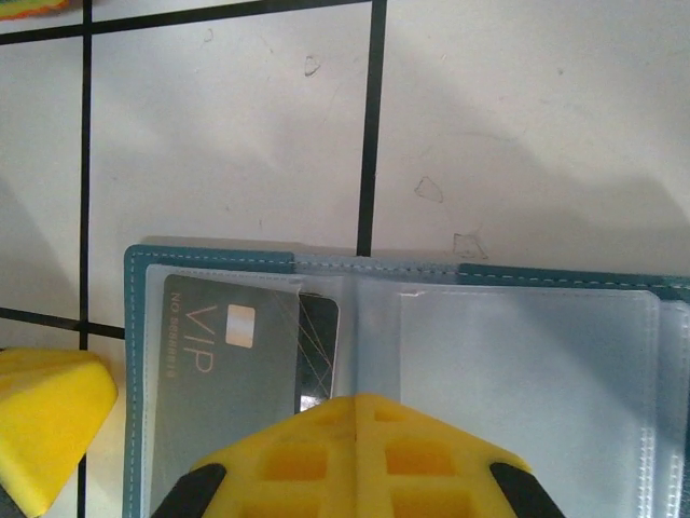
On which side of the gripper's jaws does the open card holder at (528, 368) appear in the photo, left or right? Right
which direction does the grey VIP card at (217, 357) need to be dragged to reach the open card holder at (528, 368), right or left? Right
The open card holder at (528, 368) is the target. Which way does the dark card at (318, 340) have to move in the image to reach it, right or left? Right
